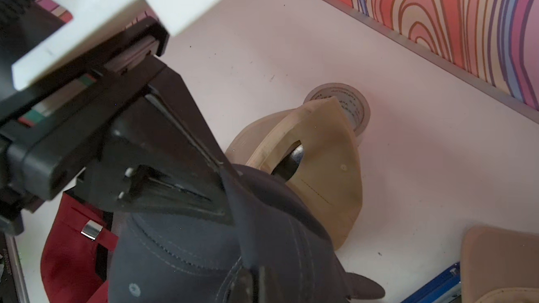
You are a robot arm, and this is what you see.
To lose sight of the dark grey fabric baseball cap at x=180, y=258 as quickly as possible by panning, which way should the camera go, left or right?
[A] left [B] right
B
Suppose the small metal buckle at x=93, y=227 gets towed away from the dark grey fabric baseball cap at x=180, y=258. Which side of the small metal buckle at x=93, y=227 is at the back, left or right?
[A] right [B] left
A
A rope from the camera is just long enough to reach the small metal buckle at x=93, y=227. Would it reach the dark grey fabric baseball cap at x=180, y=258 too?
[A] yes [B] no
A
